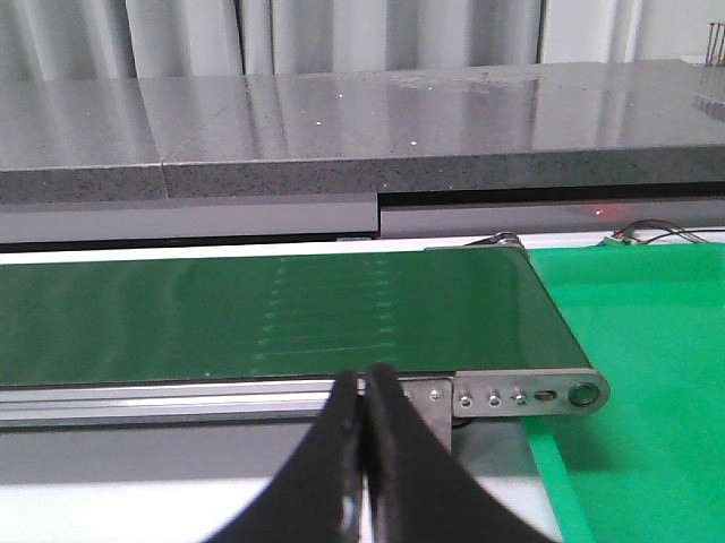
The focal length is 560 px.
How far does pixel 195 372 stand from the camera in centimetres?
30.6

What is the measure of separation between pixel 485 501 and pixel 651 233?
597 millimetres

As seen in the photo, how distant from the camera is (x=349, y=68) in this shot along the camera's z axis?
120.1cm

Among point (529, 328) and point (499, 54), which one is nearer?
point (529, 328)

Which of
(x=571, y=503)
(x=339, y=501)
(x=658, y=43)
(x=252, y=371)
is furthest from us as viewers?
(x=658, y=43)

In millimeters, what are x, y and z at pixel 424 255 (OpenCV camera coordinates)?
(49, -2, 423)

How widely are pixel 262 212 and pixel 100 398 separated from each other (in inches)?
13.30

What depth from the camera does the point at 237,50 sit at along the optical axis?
1.170 m

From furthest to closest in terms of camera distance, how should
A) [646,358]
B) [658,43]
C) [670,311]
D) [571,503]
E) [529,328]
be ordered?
1. [658,43]
2. [670,311]
3. [646,358]
4. [529,328]
5. [571,503]

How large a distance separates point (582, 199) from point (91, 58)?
1.070 m

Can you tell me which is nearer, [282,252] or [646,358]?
[646,358]

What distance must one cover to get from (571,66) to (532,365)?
921 millimetres

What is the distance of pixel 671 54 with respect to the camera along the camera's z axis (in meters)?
1.093

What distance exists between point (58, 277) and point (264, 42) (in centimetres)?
86.7

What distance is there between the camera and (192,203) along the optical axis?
0.606 meters

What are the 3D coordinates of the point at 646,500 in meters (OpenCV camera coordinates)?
(0.151, 0.128, 0.296)

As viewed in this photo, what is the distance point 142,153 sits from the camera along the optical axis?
0.616 m

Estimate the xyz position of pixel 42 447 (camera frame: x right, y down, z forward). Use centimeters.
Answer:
(-20.1, 12.0, 35.6)

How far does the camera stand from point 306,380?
297 mm

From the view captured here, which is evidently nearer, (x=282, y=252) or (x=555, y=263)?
(x=555, y=263)

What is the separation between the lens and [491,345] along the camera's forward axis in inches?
12.44

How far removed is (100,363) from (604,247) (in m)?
0.416

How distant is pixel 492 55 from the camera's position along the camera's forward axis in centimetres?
115.8
